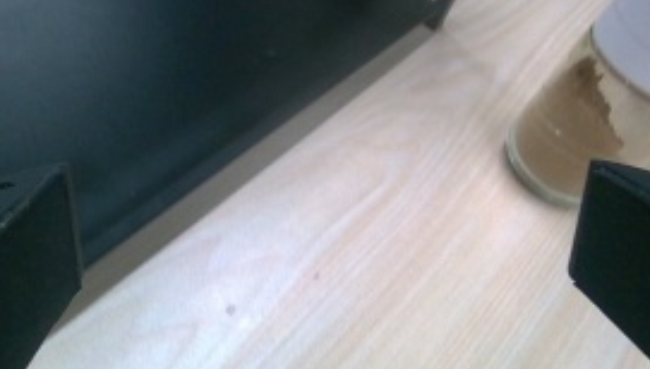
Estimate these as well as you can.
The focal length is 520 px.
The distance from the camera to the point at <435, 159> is 0.25 metres.
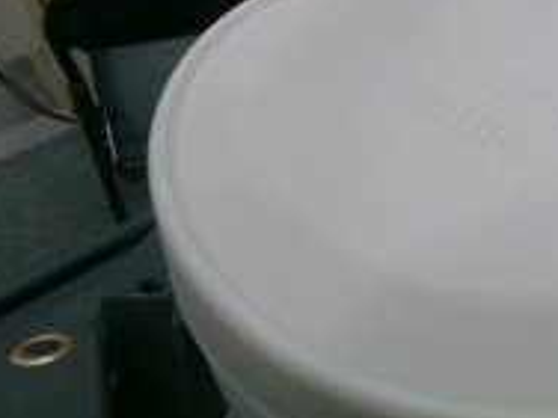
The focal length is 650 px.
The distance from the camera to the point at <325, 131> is 0.08 metres.
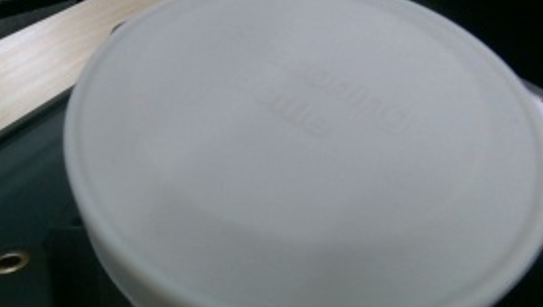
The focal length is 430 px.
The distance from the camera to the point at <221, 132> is 0.07 metres.
